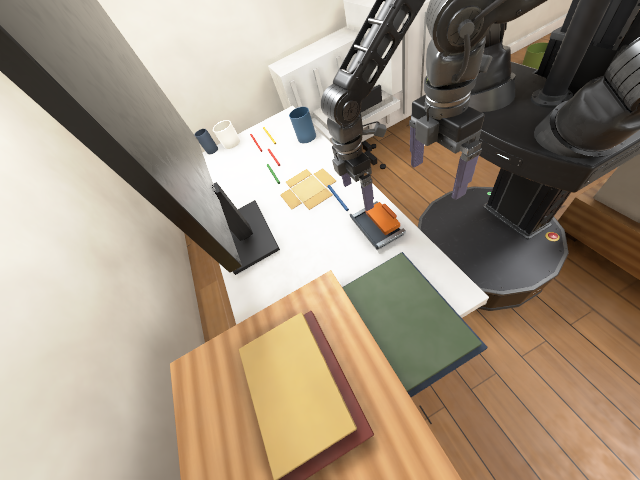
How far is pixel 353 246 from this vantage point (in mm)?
777

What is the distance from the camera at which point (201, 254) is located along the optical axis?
1.92m

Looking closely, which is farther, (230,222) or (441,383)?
(441,383)

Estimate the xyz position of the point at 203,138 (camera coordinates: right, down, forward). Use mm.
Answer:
(-531, -463, 1205)

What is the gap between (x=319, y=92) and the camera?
1565mm

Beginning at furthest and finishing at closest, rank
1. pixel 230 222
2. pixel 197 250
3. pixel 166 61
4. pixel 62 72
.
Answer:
pixel 197 250, pixel 166 61, pixel 230 222, pixel 62 72

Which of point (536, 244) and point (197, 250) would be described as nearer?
point (536, 244)

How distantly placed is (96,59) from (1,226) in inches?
30.59

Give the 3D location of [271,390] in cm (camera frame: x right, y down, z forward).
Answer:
(-9.5, 29.5, 51.8)

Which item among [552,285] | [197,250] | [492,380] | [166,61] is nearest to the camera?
[492,380]

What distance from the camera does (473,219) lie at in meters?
1.25

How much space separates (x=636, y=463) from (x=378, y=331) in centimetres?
110.8

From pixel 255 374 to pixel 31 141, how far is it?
1.38m

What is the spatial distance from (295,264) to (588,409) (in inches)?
47.93

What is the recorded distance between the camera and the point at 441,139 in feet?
1.42

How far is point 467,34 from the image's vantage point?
0.994 feet

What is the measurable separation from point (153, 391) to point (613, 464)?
64.21 inches

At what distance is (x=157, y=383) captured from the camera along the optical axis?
3.395 feet

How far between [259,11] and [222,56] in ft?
1.00

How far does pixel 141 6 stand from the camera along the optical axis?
1222 mm

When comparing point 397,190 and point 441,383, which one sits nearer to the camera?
point 441,383

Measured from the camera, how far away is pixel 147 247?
58.60 inches

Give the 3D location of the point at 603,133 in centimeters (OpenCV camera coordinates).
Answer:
(56.8, -21.4, 53.0)
